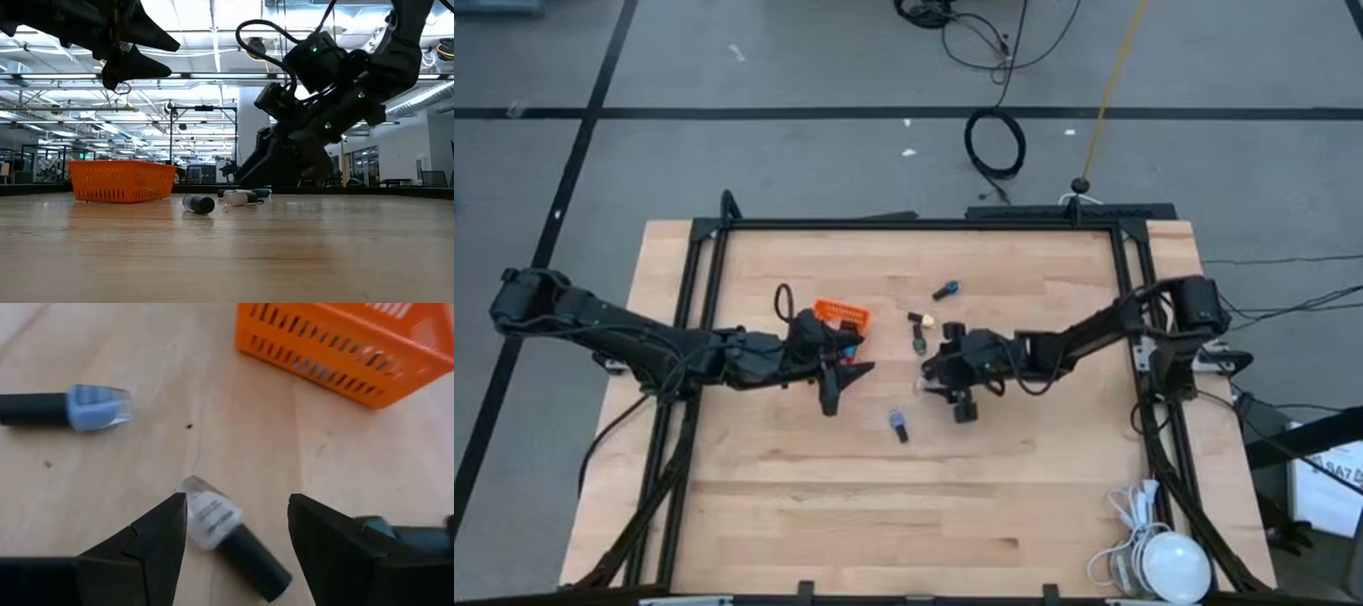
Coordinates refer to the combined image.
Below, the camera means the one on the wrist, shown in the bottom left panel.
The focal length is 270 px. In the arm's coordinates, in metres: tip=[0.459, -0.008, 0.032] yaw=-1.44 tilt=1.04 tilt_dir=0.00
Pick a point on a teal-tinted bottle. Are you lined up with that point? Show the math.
Teal-tinted bottle: pixel (409, 532)
Spot straight below the gripper: (230, 512)
Offset right in the picture ≈ 0.095 m
Offset up in the picture ≈ 0.001 m
Picture right, in the arm's axes = (cos(yaw), sin(yaw)) = (cos(-1.44), sin(-1.44)) = (0.130, -0.991)
Picture up, in the arm's axes = (-sin(yaw), cos(yaw)) = (0.991, 0.130)
Move = offset right * picture right + offset up * picture up = 0.095 * (0.130, -0.991) + 0.001 * (0.991, 0.130) = (0.013, -0.094) m
Goal = tip + move = (0.459, -0.008) + (0.013, -0.094) = (0.472, -0.102) m
Distance to move = sqrt(0.013^2 + (-0.094)^2) = 0.095 m
Lined up (within 0.02 m)? 0.095 >= 0.02, so no
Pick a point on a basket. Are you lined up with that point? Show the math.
Basket: pixel (352, 345)
Spot straight below the gripper: (230, 512)
Offset right in the picture ≈ 0.078 m
Offset up in the picture ≈ 0.110 m
Picture right, in the arm's axes = (cos(yaw), sin(yaw)) = (cos(-1.44), sin(-1.44)) = (0.130, -0.991)
Picture up, in the arm's axes = (-sin(yaw), cos(yaw)) = (0.991, 0.130)
Move = offset right * picture right + offset up * picture up = 0.078 * (0.130, -0.991) + 0.110 * (0.991, 0.130) = (0.119, -0.063) m
Goal = tip + move = (0.459, -0.008) + (0.119, -0.063) = (0.578, -0.071) m
Distance to move = sqrt(0.119^2 + (-0.063)^2) = 0.135 m
Lined up (within 0.02 m)? 0.135 >= 0.02, so no
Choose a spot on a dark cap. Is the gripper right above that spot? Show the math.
Dark cap: pixel (65, 409)
Spot straight below the gripper: (230, 512)
Offset right in the picture ≈ -0.082 m
Offset up in the picture ≈ 0.048 m
Picture right, in the arm's axes = (cos(yaw), sin(yaw)) = (cos(-1.44), sin(-1.44)) = (0.130, -0.991)
Picture up, in the arm's axes = (-sin(yaw), cos(yaw)) = (0.991, 0.130)
Move = offset right * picture right + offset up * picture up = -0.082 * (0.130, -0.991) + 0.048 * (0.991, 0.130) = (0.037, 0.088) m
Goal = tip + move = (0.459, -0.008) + (0.037, 0.088) = (0.496, 0.080) m
Distance to move = sqrt(0.037^2 + 0.088^2) = 0.095 m
Lined up (within 0.02 m)? 0.095 >= 0.02, so no
